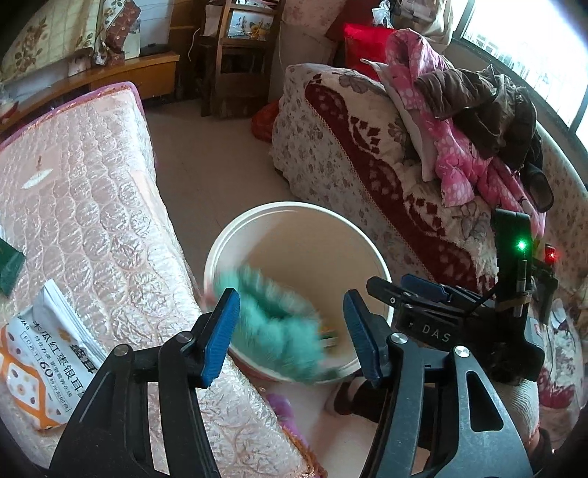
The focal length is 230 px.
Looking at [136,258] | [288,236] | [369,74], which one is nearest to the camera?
[136,258]

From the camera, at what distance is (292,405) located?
0.462m

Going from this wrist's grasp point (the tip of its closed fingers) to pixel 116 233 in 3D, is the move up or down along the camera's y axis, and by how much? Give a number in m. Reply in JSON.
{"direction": "up", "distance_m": 0.041}

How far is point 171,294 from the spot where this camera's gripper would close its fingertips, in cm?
9.2

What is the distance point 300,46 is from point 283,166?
36.70 inches

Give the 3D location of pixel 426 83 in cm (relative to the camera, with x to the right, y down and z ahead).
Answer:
(31.7, -36.7, 36.4)

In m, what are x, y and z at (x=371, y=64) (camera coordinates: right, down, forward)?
(0.230, -0.506, 0.474)

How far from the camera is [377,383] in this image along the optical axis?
6.1 cm

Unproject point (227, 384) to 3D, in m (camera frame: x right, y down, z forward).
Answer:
(-0.043, 0.096, 0.125)

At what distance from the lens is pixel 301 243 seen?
1.356 ft

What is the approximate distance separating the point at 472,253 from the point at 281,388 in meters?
0.553

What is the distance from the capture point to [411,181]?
1.523ft

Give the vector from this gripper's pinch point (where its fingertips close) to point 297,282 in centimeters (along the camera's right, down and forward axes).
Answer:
(1.4, 5.8, 36.6)

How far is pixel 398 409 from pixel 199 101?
174.6cm

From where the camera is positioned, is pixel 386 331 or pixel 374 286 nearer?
pixel 386 331

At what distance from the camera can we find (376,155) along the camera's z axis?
49.6cm

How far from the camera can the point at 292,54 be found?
3.496ft

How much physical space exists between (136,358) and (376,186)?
542 mm

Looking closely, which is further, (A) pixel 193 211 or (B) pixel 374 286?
(A) pixel 193 211

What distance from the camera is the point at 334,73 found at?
0.514m

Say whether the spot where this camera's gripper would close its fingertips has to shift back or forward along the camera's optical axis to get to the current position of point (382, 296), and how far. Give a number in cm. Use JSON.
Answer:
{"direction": "forward", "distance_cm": 5.2}

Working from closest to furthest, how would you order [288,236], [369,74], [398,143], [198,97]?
[288,236]
[398,143]
[369,74]
[198,97]

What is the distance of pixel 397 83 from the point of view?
0.433 m

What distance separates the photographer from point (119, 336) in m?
0.116

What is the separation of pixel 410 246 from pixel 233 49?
1308 mm

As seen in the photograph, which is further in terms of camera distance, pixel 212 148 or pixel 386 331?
pixel 212 148

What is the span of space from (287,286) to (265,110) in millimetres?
992
